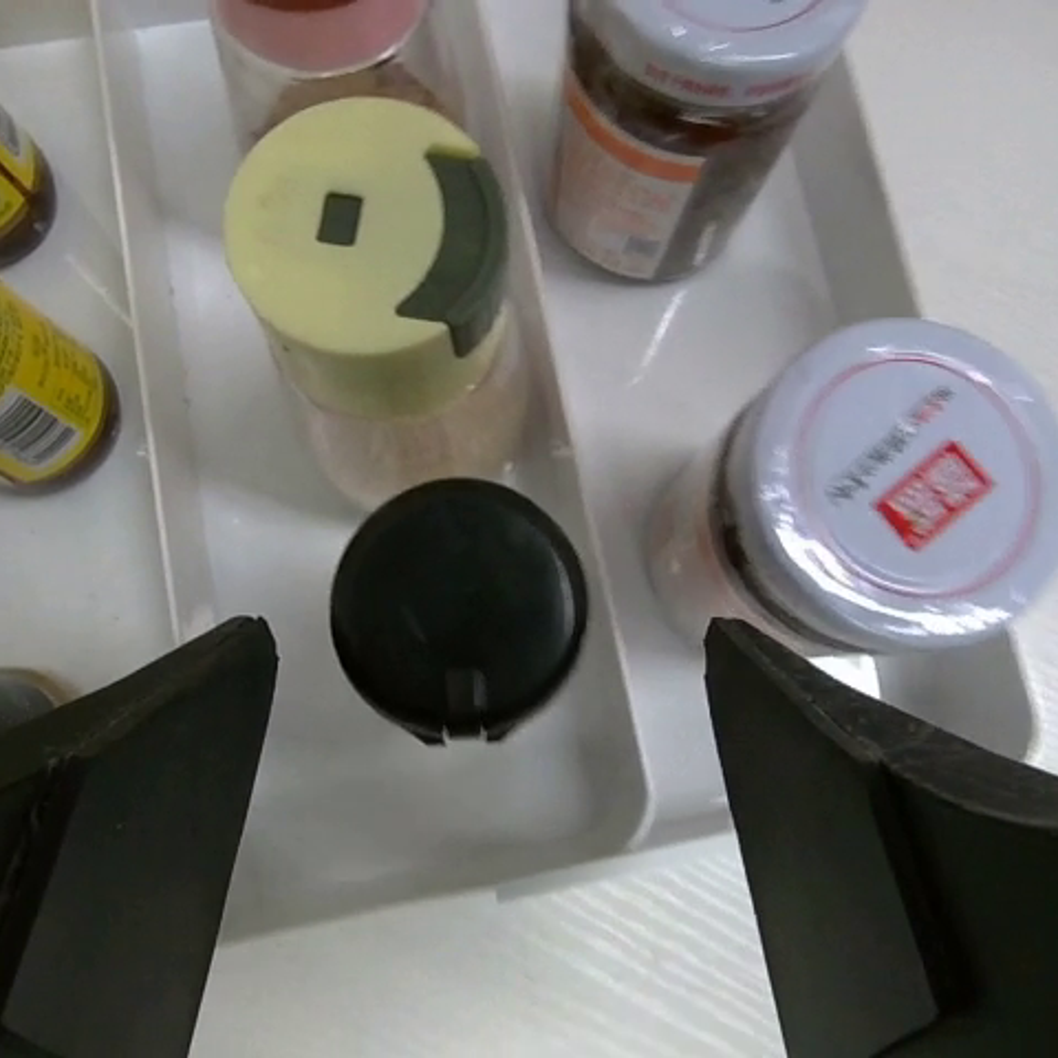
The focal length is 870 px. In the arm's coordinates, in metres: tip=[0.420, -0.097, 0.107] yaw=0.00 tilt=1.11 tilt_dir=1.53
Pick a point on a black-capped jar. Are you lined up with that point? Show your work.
Black-capped jar: at (457, 607)
Going straight down, the gripper lands at: (488, 635)
Error right in the image ~ -0.005 m
Error up in the image ~ 0.002 m
Image right, in the arm's axes = (cos(yaw), sin(yaw)) = (cos(0.00), sin(0.00)) = (1.000, 0.000)
Image up, in the arm's axes = (-sin(yaw), cos(yaw)) = (0.000, 1.000)
Move = error right * image right + error up * image up = -0.005 * (1.000, 0.000) + 0.002 * (0.000, 1.000) = (-0.005, 0.002) m
Goal = tip + move = (0.420, -0.097) + (-0.005, 0.002) = (0.415, -0.095) m
Distance to move = sqrt((-0.005)**2 + 0.002**2) = 0.005 m
Lined up (within 0.02 m)? 0.005 < 0.02, so yes
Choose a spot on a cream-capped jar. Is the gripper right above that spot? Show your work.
Cream-capped jar: at (366, 254)
Going straight down, the gripper lands at: (488, 635)
Error right in the image ~ -0.021 m
Error up in the image ~ 0.058 m
Image right, in the arm's axes = (cos(yaw), sin(yaw)) = (cos(0.00), sin(0.00)) = (1.000, 0.000)
Image up, in the arm's axes = (-sin(yaw), cos(yaw)) = (0.000, 1.000)
Move = error right * image right + error up * image up = -0.021 * (1.000, 0.000) + 0.058 * (0.000, 1.000) = (-0.021, 0.058) m
Goal = tip + move = (0.420, -0.097) + (-0.021, 0.058) = (0.399, -0.039) m
Distance to move = sqrt((-0.021)**2 + 0.058**2) = 0.062 m
Lined up (within 0.02 m)? 0.062 >= 0.02, so no
